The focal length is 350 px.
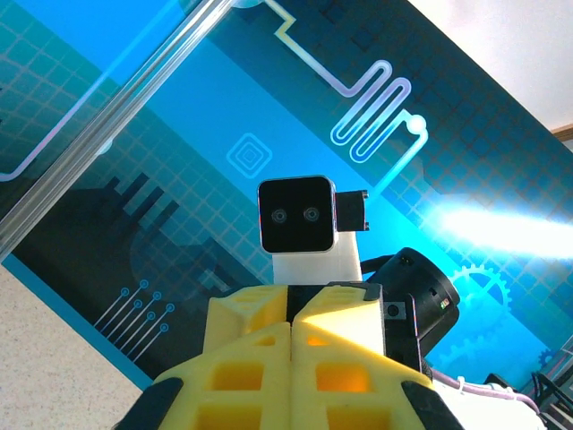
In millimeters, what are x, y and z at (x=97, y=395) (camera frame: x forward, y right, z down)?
(567, -311, 297)

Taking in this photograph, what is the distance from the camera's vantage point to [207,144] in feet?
2.365

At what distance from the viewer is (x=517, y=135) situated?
2.366 feet

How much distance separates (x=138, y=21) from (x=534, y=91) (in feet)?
2.929

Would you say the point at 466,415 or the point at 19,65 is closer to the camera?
the point at 466,415

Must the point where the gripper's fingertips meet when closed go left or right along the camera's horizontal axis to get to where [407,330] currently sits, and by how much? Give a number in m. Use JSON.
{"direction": "right", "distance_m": 0.061}

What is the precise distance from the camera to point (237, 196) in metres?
0.721

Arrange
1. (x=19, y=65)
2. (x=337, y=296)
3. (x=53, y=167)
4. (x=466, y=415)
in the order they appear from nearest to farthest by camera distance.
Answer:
(x=337, y=296)
(x=466, y=415)
(x=19, y=65)
(x=53, y=167)

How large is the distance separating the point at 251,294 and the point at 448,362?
0.735 metres

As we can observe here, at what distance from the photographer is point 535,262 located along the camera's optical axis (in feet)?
2.379

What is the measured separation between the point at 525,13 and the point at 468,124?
0.360 m

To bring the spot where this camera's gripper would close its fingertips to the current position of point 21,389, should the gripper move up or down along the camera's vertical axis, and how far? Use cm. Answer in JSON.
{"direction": "down", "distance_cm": 21.0}

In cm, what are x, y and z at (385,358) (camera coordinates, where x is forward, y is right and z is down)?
(7.1, 2.0, 2.9)

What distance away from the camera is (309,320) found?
9.9 cm

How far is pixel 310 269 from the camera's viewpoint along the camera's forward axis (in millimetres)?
192

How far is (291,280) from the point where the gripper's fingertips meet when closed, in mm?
102

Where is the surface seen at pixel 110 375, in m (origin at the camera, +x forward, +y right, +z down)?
(0.627, -0.320, 0.293)

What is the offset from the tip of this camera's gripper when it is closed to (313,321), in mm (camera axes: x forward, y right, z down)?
(7, 7, -4)

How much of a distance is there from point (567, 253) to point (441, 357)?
0.344 meters

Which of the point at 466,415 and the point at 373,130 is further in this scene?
the point at 373,130

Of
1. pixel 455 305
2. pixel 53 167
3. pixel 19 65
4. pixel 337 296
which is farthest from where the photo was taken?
pixel 53 167

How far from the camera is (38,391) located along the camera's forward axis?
499 millimetres

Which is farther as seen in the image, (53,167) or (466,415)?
(53,167)

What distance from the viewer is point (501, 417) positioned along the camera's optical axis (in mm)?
332

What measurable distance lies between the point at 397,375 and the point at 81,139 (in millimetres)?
777

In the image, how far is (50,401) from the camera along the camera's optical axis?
49.9 cm
